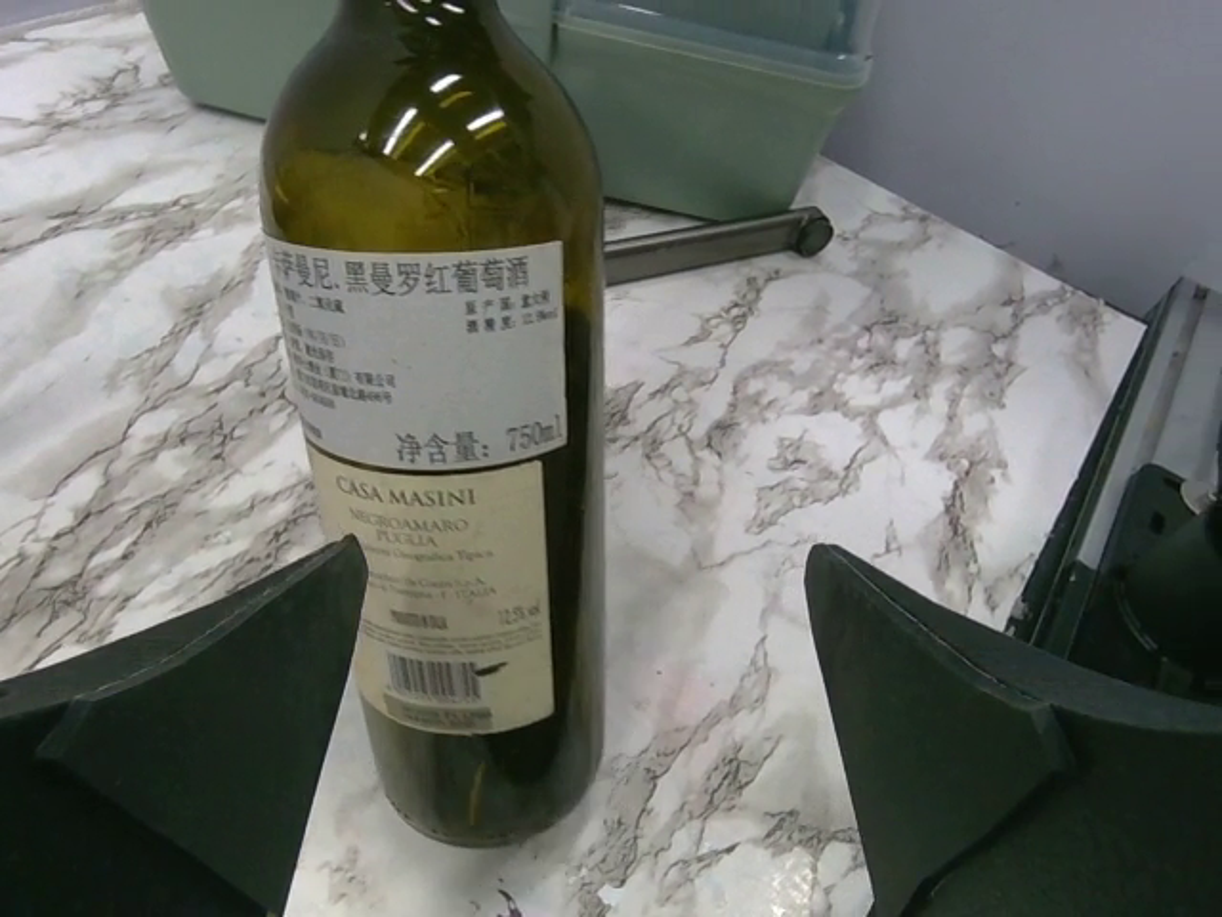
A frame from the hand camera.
### Find the distance between the bottle and the camera. Tell me briefly.
Approximately 0.141 metres.

### How wide is the white label near [426, 358], for grasping purposes? Tell me briefly.
Best guess: 0.059 metres.

### How far away from the viewer does the white label near [426, 358] sit? Tell me briefly.
Around 0.151 metres.

